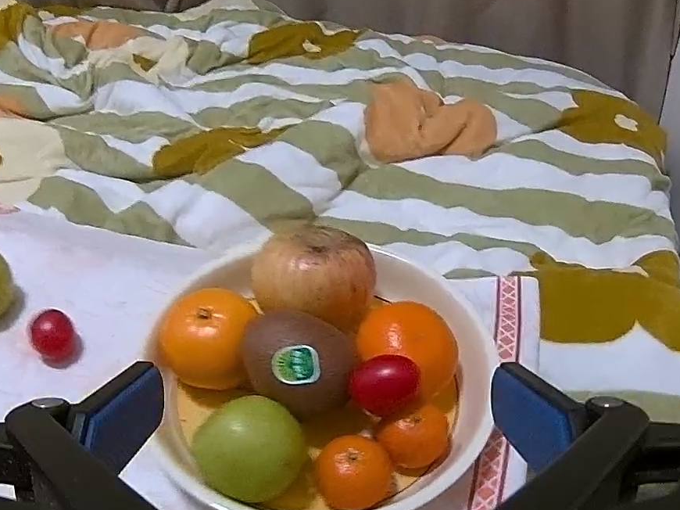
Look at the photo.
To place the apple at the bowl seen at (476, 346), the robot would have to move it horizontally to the right in the image.
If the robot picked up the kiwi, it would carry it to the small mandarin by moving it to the right in the frame.
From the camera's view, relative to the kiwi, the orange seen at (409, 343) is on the right.
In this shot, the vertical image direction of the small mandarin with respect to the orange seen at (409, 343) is down.
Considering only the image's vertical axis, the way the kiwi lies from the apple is down.
